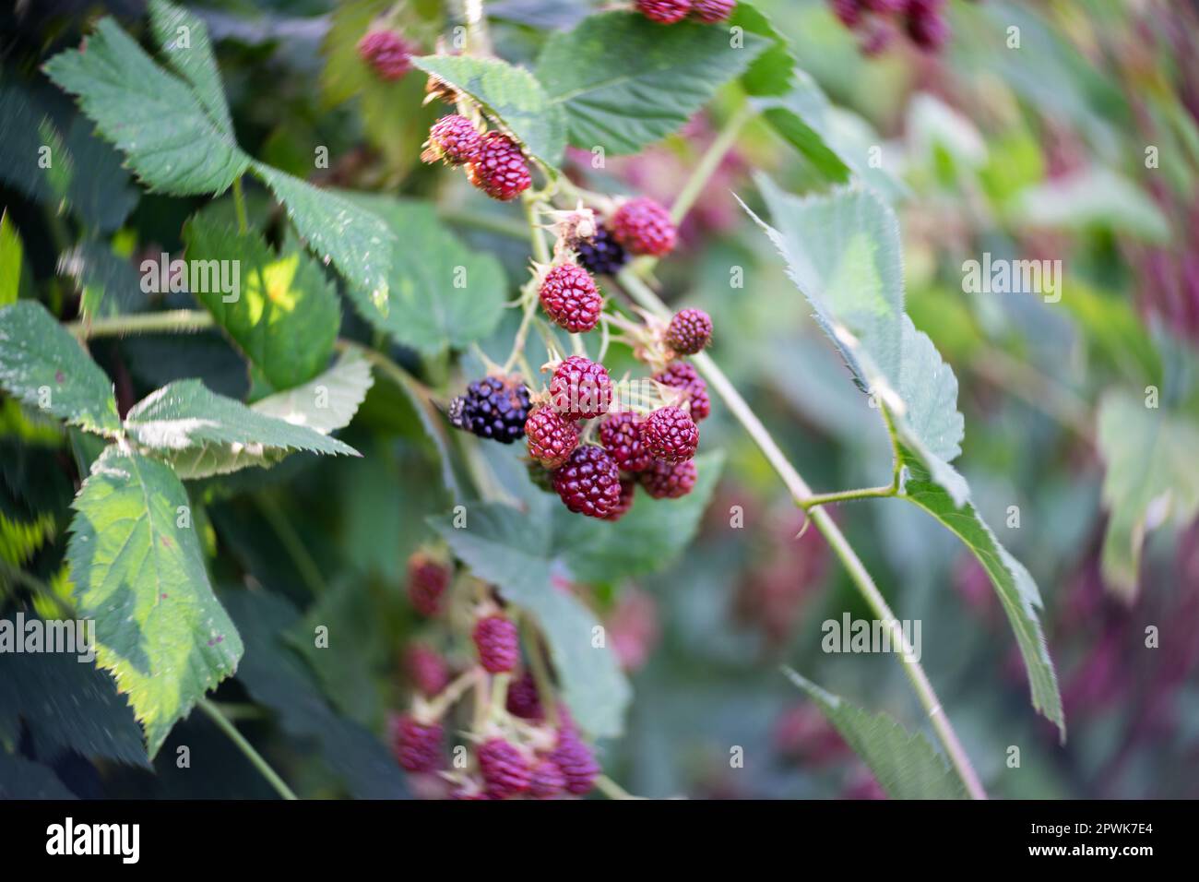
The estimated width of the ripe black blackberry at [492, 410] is 1.6 cm.
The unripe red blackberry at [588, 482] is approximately 1.6 cm in width.
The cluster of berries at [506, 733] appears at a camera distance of 44.2 cm.
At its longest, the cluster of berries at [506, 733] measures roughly 8.0 cm.
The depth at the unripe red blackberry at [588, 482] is 37.1 cm.
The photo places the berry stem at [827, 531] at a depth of 40.3 cm.
